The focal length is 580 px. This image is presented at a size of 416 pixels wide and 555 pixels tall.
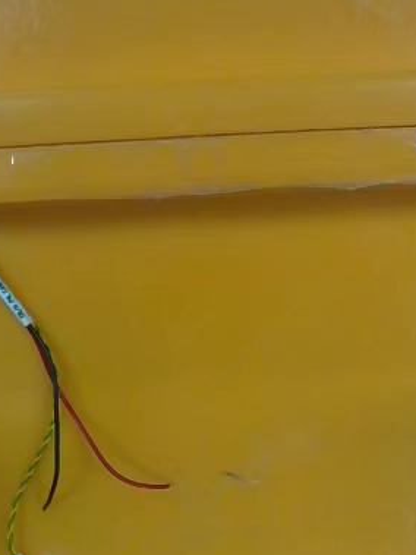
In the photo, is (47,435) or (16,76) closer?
(16,76)

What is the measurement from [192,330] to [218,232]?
43 millimetres

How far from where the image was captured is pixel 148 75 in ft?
0.740

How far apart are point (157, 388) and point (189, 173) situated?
4.41 inches

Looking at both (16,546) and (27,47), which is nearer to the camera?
(27,47)

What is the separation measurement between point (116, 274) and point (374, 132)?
11.9 centimetres

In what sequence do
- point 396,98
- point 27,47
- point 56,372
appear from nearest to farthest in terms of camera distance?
1. point 396,98
2. point 27,47
3. point 56,372

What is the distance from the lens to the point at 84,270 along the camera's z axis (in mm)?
240

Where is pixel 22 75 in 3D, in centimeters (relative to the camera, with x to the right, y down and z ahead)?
(-7.0, -7.6, 22.6)

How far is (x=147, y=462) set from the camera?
255mm

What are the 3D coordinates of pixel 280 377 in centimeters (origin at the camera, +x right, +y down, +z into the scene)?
(3.1, 4.3, 24.8)

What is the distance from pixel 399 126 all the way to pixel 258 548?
7.80 inches

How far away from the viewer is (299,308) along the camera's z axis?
0.797 feet

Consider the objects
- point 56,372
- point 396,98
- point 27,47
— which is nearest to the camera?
point 396,98

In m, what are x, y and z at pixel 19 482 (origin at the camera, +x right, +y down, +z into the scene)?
(-0.085, 0.092, 0.256)

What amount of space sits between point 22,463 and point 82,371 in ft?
0.171

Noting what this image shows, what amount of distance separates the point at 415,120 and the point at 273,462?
15.8cm

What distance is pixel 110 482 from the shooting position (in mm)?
256

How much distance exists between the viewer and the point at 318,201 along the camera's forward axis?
0.235 metres

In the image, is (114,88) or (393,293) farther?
(393,293)

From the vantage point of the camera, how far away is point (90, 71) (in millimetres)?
225

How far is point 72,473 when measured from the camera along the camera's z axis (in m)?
0.256

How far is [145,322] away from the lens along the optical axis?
0.244 metres
